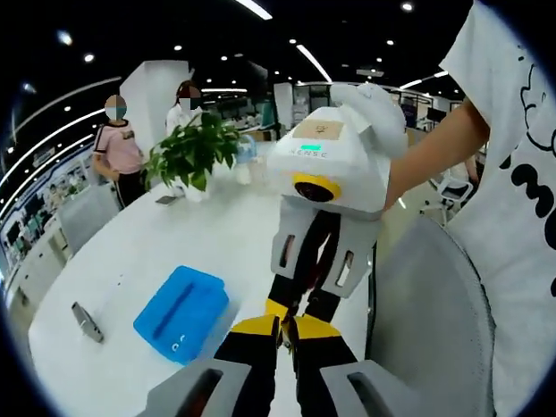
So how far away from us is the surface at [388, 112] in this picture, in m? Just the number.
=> 0.072
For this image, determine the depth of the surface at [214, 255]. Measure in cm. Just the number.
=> 43.2
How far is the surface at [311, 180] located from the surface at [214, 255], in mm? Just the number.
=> 409
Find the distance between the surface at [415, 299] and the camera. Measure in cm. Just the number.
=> 21.3
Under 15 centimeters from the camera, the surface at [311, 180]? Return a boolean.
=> True
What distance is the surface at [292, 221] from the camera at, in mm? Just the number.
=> 147
